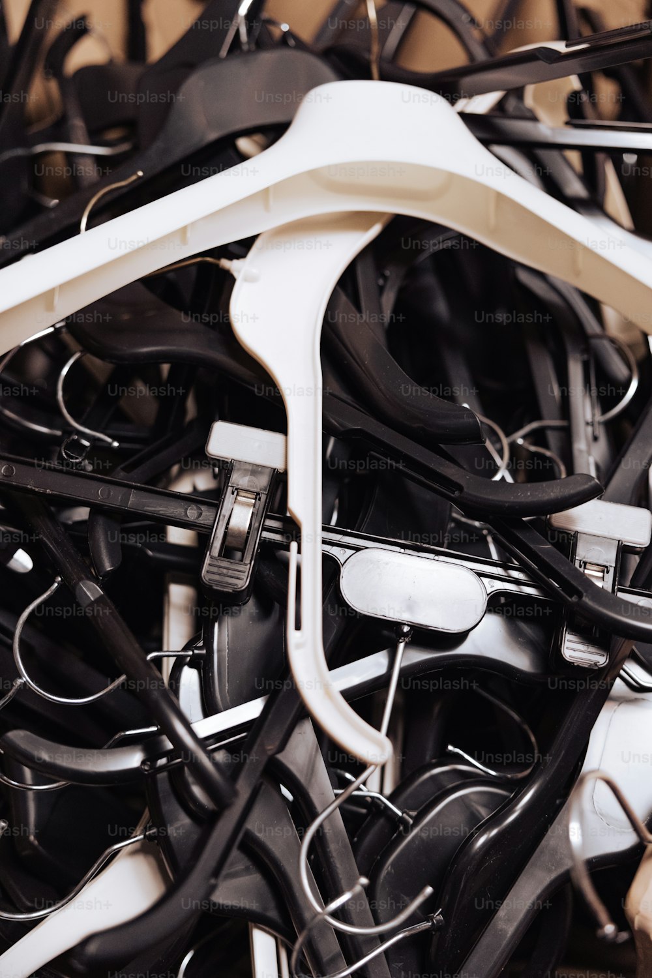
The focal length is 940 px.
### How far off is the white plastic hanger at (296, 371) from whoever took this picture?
414 millimeters.

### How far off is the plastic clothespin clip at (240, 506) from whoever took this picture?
408 millimeters.

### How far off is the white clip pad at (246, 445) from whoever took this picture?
414 millimeters.

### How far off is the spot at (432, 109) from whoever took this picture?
449 millimeters.

